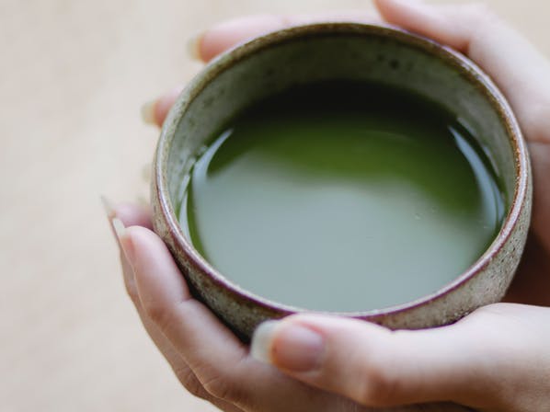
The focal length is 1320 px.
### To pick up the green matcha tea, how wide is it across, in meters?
0.092 m

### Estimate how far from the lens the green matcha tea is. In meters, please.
0.381 m

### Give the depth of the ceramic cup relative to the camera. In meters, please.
0.390 m

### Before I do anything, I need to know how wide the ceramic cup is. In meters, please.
0.104 m

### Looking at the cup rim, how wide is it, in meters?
0.101 m

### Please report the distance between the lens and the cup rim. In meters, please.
0.377 m

